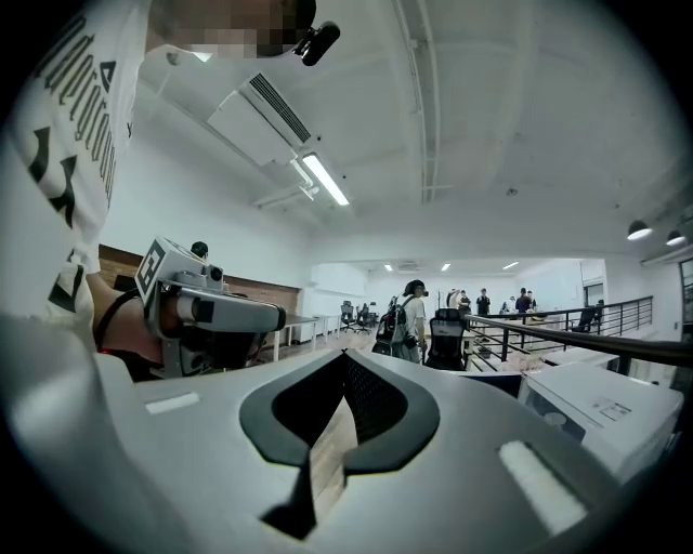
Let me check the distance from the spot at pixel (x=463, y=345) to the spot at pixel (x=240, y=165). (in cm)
approximately 449 cm

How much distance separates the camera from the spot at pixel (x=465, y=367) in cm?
approximately 157 cm

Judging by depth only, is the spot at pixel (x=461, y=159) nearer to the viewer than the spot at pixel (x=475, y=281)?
yes

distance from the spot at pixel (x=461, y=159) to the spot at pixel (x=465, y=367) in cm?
approximately 312 cm

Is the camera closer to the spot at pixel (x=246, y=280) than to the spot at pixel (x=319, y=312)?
yes

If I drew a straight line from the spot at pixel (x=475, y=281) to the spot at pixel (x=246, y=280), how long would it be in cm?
approximately 634 cm

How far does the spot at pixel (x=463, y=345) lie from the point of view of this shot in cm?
approximately 204 cm

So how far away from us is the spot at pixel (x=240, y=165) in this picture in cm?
approximately 208 cm

